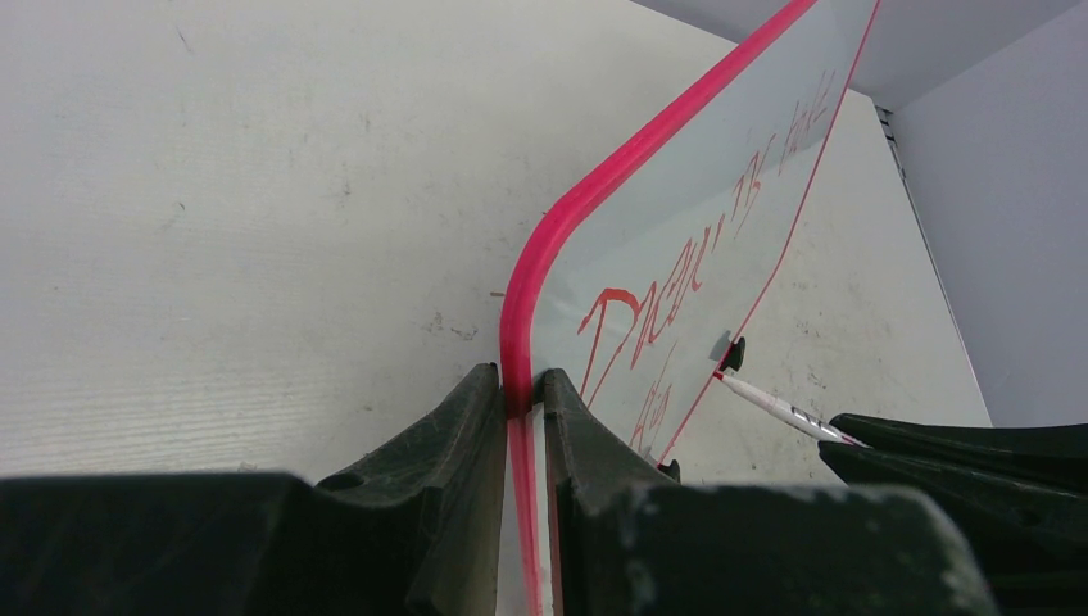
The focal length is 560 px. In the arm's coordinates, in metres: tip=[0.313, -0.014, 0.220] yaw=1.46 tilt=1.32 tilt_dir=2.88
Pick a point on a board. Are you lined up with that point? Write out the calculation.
Board: at (654, 250)
Going straight down, the gripper lands at: (521, 378)
Offset right in the picture ≈ 0.041 m
Offset up in the picture ≈ 0.046 m
Picture right, in the arm's axes = (cos(yaw), sin(yaw)) = (cos(1.46), sin(1.46)) = (0.111, 0.994)
Picture up, in the arm's axes = (-sin(yaw), cos(yaw)) = (-0.994, 0.111)
Move = offset right × picture right + offset up × picture up = 0.041 × (0.111, 0.994) + 0.046 × (-0.994, 0.111) = (-0.041, 0.046) m
Goal = tip + move = (0.313, -0.014) + (-0.041, 0.046) = (0.272, 0.032) m
Length of the move = √((-0.041)² + 0.046²) = 0.062 m
Lined up (within 0.02 m)? 0.062 ≥ 0.02, so no
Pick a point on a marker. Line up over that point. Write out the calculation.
Marker: at (825, 433)
Going straight down, the gripper lands at: (521, 378)
Offset right in the picture ≈ 0.204 m
Offset up in the picture ≈ 0.014 m, ignoring height (the point only appears below the landing spot because of the viewpoint)
Picture right, in the arm's axes = (cos(yaw), sin(yaw)) = (cos(1.46), sin(1.46)) = (0.111, 0.994)
Picture up, in the arm's axes = (-sin(yaw), cos(yaw)) = (-0.994, 0.111)
Move = offset right × picture right + offset up × picture up = 0.204 × (0.111, 0.994) + 0.014 × (-0.994, 0.111) = (0.009, 0.204) m
Goal = tip + move = (0.313, -0.014) + (0.009, 0.204) = (0.322, 0.190) m
Length of the move = √(0.009² + 0.204²) = 0.204 m
Lined up before the move (within 0.02 m)? 0.204 ≥ 0.02, so no
